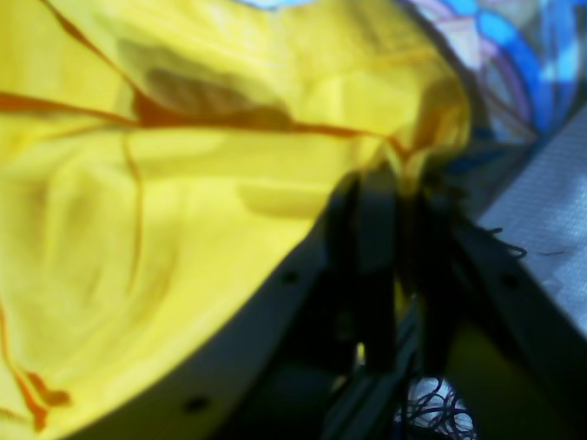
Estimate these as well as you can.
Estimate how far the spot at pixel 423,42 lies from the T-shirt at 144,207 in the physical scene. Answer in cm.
Approximately 9.6 centimetres

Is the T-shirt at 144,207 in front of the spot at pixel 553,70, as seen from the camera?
No

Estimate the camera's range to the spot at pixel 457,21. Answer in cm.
Approximately 10.2 centimetres

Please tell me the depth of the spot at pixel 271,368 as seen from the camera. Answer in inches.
Approximately 2.6 inches

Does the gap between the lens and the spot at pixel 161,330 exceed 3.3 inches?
Yes

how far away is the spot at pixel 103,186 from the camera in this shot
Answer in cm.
Approximately 16.1 centimetres

